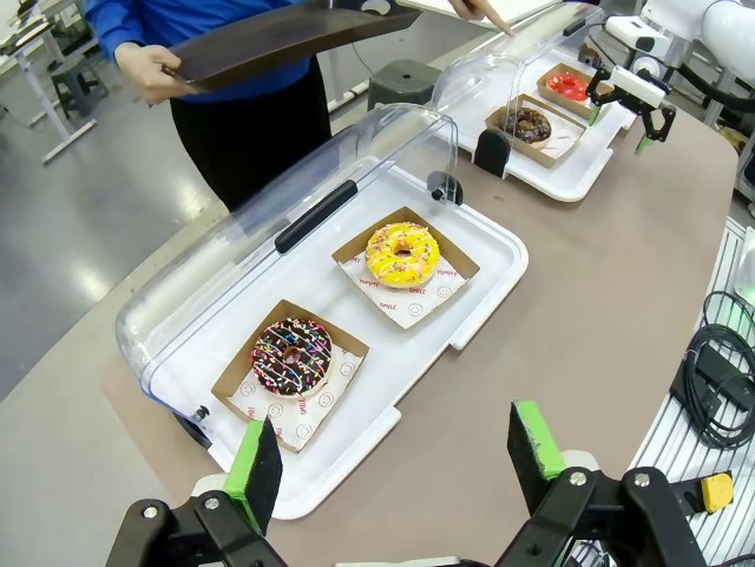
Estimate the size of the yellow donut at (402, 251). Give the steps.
Actual size ~ 9.2 cm
Opposite edges: (366, 255), (439, 255)
Size in pixels = 439 - 366 = 73 px
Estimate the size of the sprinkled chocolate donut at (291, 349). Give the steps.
Actual size ~ 8.7 cm
Opposite edges: (286, 394), (296, 319)
Size in pixels = sqrt((296 - 286)**2 + (394 - 319)**2) = 76 px
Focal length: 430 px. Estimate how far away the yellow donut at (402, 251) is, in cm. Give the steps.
Distance = focal length * actual size / size in pixels = 430 * 9.2 / 73 = 54.2 cm
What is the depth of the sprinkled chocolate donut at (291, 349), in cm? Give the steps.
Distance = focal length * actual size / size in pixels = 430 * 8.7 / 76 = 49.2 cm
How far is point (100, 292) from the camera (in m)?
1.650
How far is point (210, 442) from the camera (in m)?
0.430
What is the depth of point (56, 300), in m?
1.640
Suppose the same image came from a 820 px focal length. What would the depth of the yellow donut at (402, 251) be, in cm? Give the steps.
Distance = focal length * actual size / size in pixels = 820 * 9.2 / 73 = 103.3 cm
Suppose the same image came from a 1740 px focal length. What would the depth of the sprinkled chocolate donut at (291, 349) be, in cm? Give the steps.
Distance = focal length * actual size / size in pixels = 1740 * 8.7 / 76 = 199.2 cm
